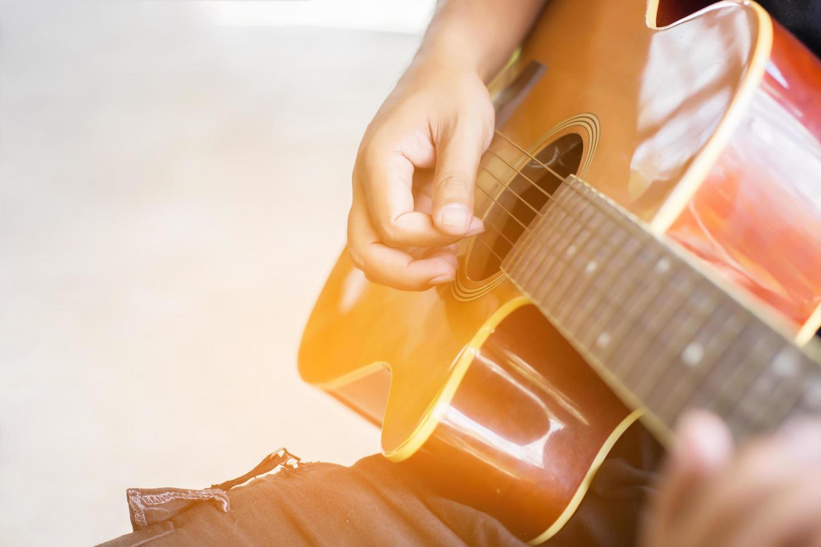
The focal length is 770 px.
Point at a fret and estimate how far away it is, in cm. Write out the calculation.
Location: (628, 309)
Opposite edges: (605, 361), (661, 258)
Size in pixels = √((661 − 605)² + (361 − 258)²) = 117 px
Actual size ≈ 4.5 cm
Depth = focal length × actual size ÷ size in pixels = 770 × 4.5 ÷ 117 = 29.6 cm
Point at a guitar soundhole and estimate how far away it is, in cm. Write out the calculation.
Location: (517, 200)
Opposite edges: (466, 272), (571, 133)
Size in pixels = √((571 − 466)² + (272 − 133)²) = 174 px
Actual size ≈ 10.3 cm
Depth = focal length × actual size ÷ size in pixels = 770 × 10.3 ÷ 174 = 45.6 cm
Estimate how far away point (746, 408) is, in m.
0.262
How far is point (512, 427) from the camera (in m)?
0.407
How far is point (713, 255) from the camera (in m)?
0.331
